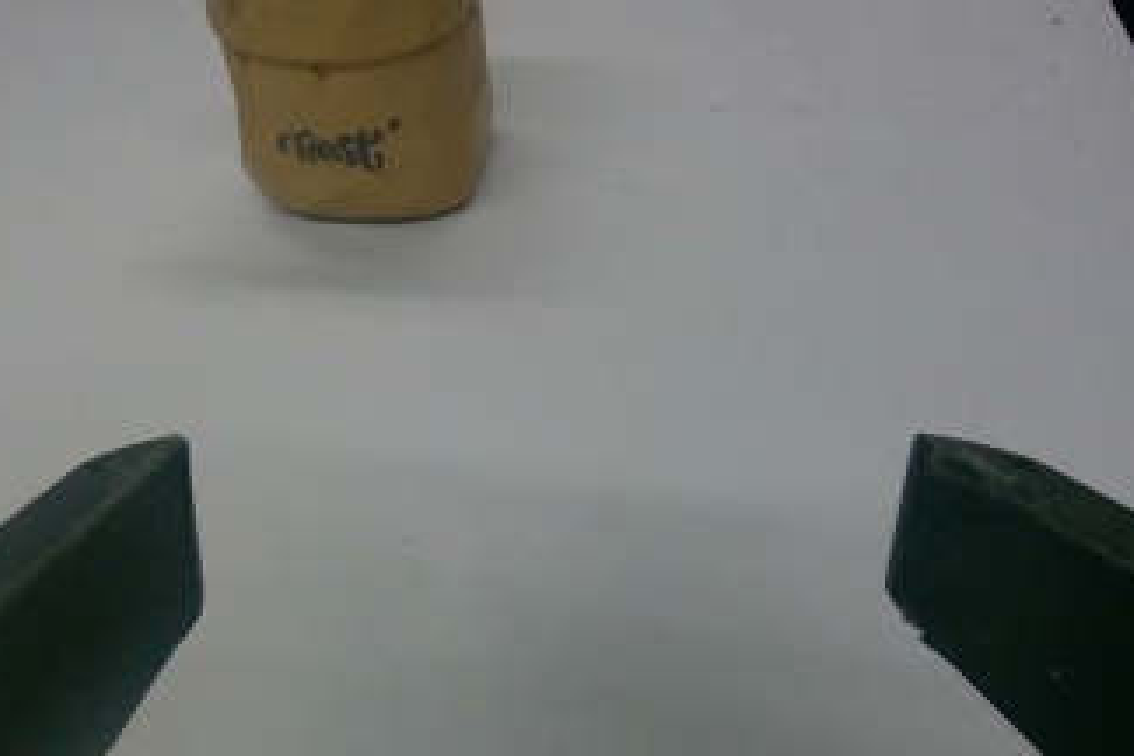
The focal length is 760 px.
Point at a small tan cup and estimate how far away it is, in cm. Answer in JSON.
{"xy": [355, 71], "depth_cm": 20.1}
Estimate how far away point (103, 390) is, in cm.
22.3
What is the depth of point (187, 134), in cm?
29.5
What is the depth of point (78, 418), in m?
0.22
